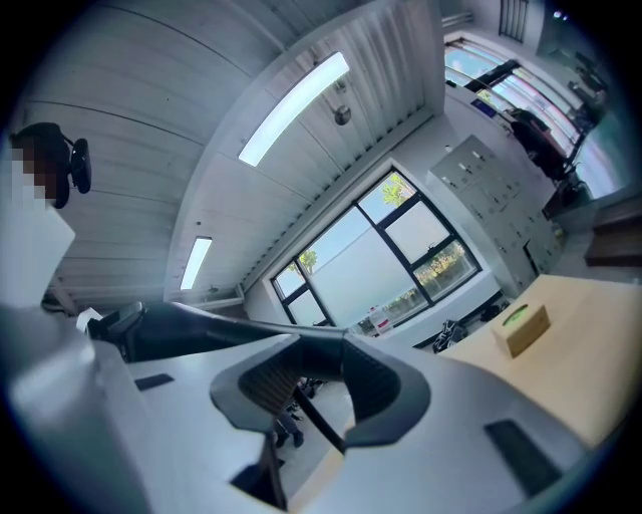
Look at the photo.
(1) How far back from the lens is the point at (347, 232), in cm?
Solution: 265.4 centimetres
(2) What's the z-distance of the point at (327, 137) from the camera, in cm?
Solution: 154.6 centimetres
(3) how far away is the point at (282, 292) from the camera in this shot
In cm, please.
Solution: 335.2 centimetres
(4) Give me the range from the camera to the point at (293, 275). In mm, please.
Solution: 3200 millimetres
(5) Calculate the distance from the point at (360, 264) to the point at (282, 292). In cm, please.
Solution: 190.1 centimetres
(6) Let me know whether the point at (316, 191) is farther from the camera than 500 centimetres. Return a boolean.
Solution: false
